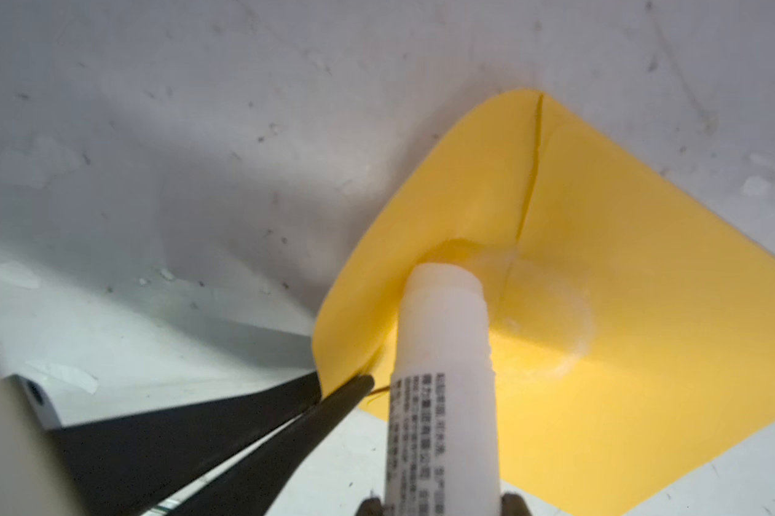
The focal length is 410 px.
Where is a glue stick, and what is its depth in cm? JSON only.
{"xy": [443, 371], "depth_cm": 9.1}
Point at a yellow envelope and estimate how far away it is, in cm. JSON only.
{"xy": [653, 339], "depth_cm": 11.5}
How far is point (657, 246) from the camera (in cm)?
9.9
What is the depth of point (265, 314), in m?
0.132
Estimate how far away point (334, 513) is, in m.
0.195
